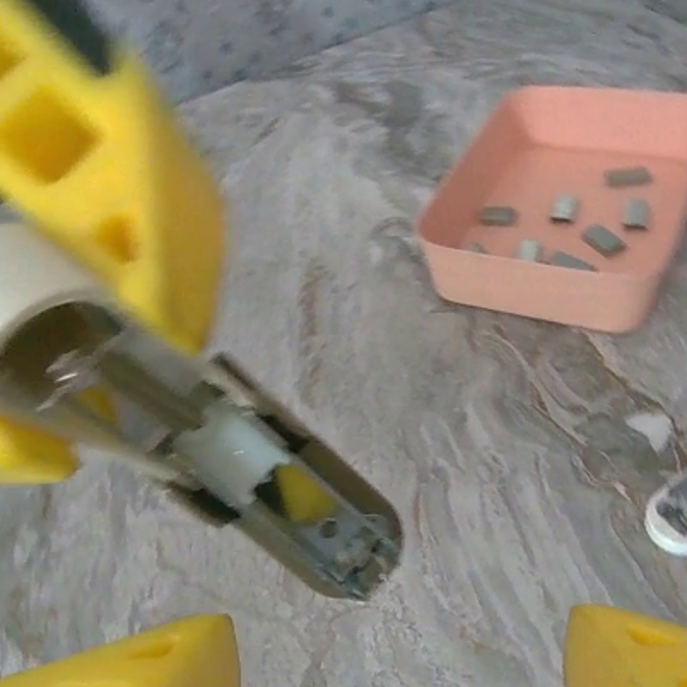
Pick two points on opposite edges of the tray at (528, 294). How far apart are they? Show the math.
Physical size: about 14.3 cm
Opposite edges: (450, 174), (686, 221)
Apparent size = sqrt((686 - 450)^2 + (221 - 174)^2) = 241 px
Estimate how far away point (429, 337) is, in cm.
36.1
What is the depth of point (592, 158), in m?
0.449
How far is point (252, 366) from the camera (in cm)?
36.8
